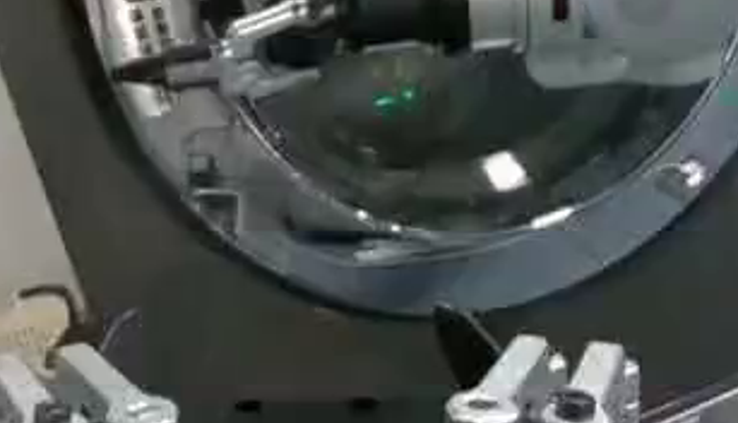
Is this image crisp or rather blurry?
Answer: Rather blurry
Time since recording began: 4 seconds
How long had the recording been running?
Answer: 4 seconds
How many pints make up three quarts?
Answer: Three quarts is six pints.
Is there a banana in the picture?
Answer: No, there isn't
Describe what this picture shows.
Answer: Light-coloured metal gripper parts appear along the bottom edge in front of a dark panel with a large round, glossy window framed by a shiny ring.
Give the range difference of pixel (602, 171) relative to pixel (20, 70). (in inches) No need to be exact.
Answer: 5 in
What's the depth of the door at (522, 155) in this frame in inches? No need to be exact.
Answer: 25 in
